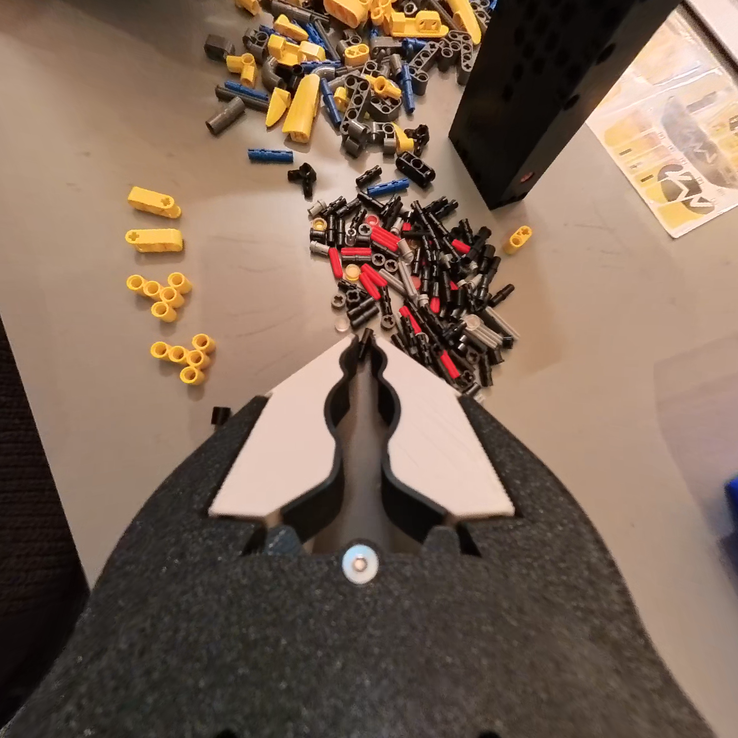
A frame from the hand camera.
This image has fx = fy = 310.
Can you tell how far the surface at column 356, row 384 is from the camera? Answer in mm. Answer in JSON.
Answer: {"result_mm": 154}
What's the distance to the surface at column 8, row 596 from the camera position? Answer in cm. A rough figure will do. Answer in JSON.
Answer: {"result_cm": 14}
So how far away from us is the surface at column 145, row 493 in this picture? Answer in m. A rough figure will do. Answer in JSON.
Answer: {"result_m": 0.13}
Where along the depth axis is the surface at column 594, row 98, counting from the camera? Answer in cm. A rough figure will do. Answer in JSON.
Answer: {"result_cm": 13}
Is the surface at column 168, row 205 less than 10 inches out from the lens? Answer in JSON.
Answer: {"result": true}
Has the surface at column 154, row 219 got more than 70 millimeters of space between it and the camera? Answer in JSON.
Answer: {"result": true}
